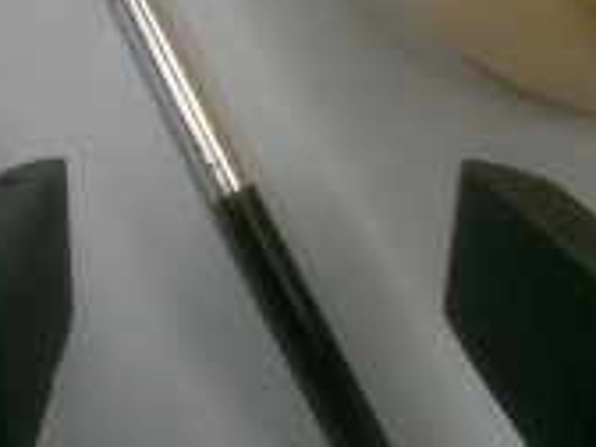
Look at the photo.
Q1. Estimate the extra distance from the camera to the surface at x=228, y=157 compared with the surface at x=19, y=214.
A1. 5.9 cm

Q2. Estimate how far from the lens the brush at x=246, y=218 is.
A2. 13.5 cm

Q3. Is the surface at x=225, y=289 more than 20 cm from where the picture was taken? True or false?
A3. false

Q4. Depth of the surface at x=349, y=12 from the viewer?
A4. 14.6 cm

Q5. Quick check: how far is the brush at x=246, y=218 from the surface at x=228, y=157?
A5. 1.2 cm

Q6. What's the straight distance from the surface at x=19, y=214 over to the surface at x=569, y=26?
A6. 8.4 cm

Q7. Depth of the surface at x=569, y=26 from the viewer?
A7. 11.8 cm

